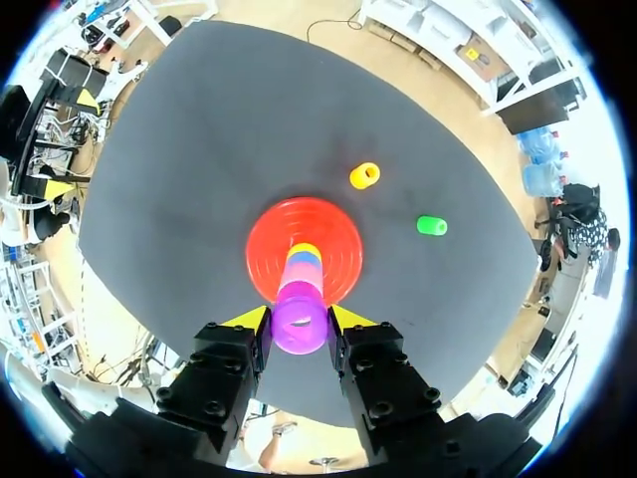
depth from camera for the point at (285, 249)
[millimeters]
290 mm
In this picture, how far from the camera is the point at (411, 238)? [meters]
0.313 m
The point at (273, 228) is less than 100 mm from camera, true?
No
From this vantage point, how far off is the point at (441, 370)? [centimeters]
34.6 cm
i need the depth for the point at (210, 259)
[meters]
0.317 m
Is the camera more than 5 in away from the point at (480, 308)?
Yes
